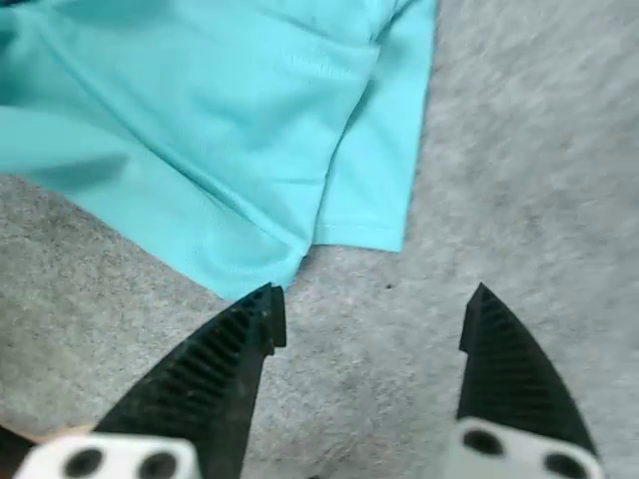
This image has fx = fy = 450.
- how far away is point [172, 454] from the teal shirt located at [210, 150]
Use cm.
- Around 15.7 centimetres.
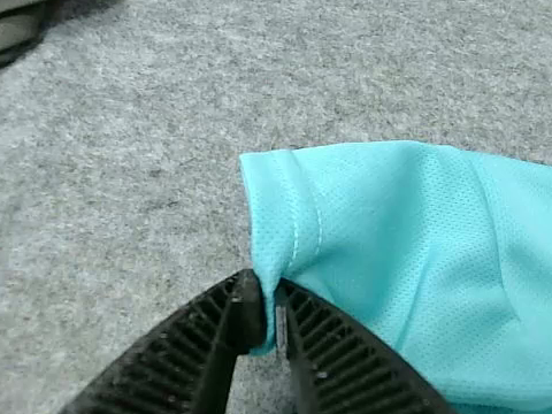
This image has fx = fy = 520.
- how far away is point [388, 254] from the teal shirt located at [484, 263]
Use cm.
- Around 2.8 centimetres.
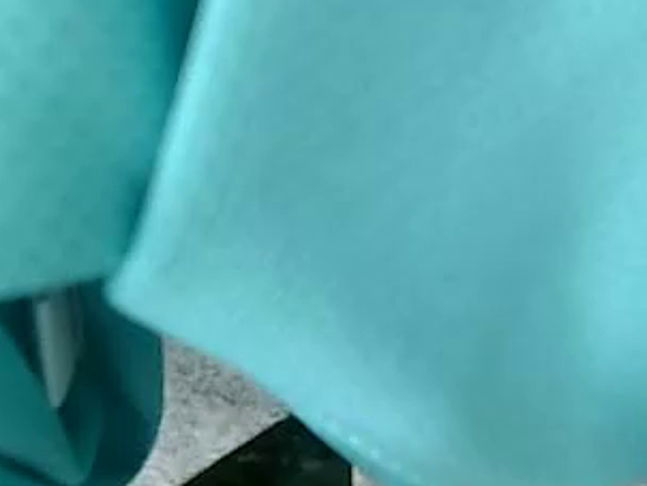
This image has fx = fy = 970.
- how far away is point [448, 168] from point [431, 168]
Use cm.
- Around 0.3 centimetres.
